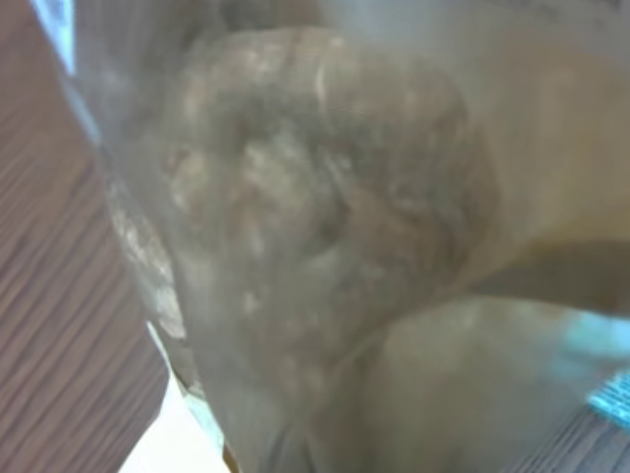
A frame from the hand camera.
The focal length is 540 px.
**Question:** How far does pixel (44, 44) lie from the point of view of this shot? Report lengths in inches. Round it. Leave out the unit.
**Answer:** 13

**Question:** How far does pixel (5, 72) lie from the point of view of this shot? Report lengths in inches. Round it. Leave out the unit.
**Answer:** 13

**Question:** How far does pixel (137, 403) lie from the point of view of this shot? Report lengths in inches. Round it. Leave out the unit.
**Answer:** 11

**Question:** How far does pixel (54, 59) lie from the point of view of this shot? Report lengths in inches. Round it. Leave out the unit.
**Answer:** 12

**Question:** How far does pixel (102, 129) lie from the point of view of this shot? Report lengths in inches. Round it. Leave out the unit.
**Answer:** 12

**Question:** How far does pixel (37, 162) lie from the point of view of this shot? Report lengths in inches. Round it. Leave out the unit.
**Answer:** 12

